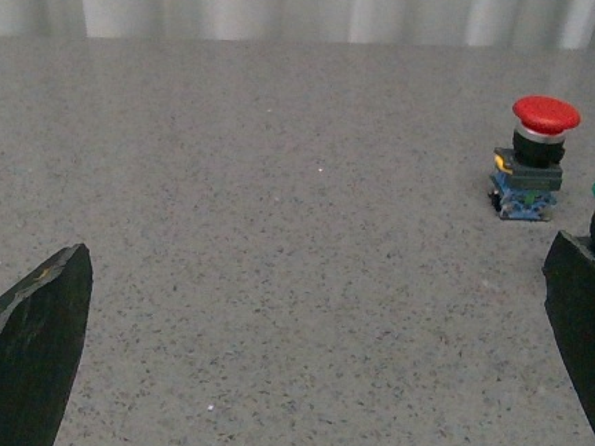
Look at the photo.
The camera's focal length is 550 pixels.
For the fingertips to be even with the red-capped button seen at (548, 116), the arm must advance 20.9 centimeters.
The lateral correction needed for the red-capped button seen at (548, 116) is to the right.
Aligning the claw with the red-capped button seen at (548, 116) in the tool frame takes 16.3 centimeters to the right and 7.9 centimeters down.
